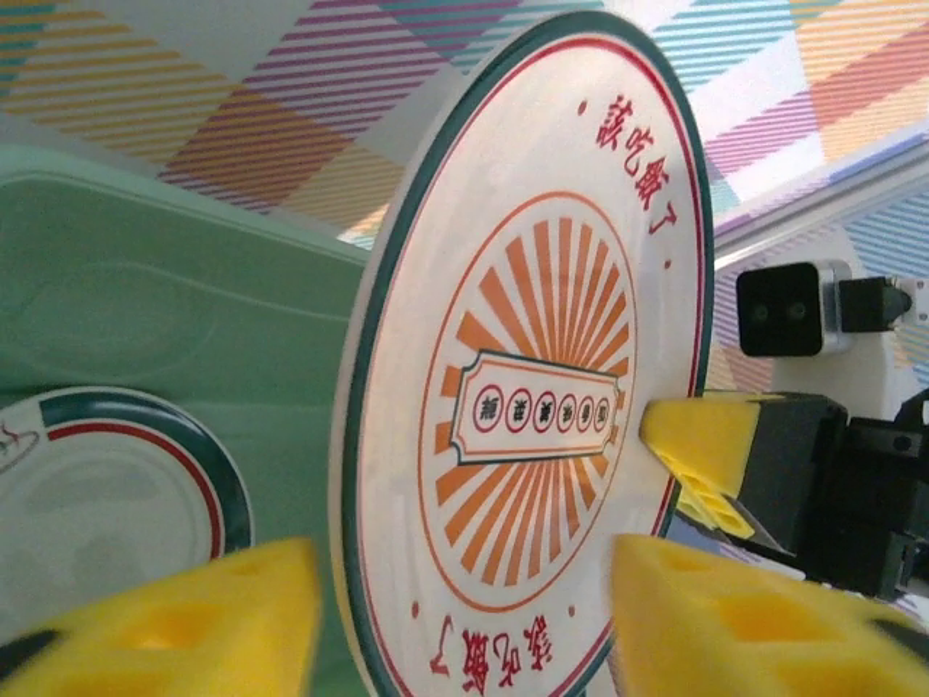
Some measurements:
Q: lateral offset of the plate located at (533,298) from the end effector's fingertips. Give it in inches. right: 0.7
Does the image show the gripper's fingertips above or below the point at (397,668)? above
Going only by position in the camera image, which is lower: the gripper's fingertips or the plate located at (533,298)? the gripper's fingertips
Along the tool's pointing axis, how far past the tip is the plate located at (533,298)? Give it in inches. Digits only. 2.5
